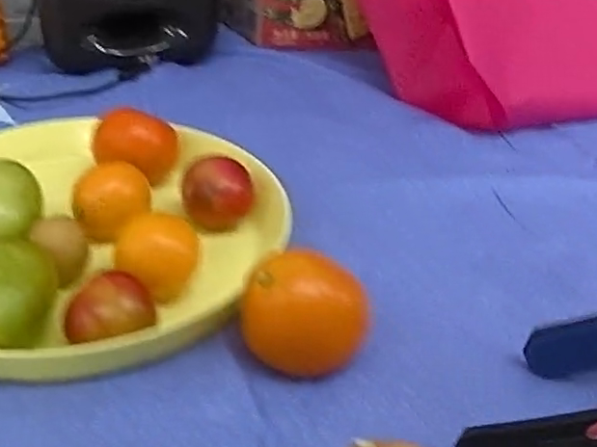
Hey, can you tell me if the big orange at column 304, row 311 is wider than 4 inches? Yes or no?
No.
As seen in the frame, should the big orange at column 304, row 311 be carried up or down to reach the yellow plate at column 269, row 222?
Up.
